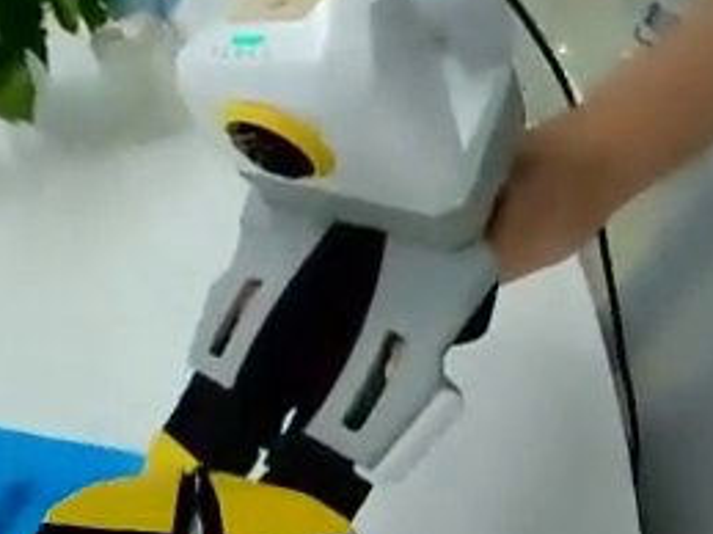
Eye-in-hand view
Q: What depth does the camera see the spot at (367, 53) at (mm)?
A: Approximately 109 mm.
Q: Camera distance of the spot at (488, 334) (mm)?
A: Approximately 374 mm.
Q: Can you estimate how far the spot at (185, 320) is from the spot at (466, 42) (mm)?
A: Approximately 320 mm.
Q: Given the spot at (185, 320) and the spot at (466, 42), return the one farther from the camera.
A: The spot at (185, 320).
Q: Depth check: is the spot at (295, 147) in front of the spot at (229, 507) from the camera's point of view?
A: No.
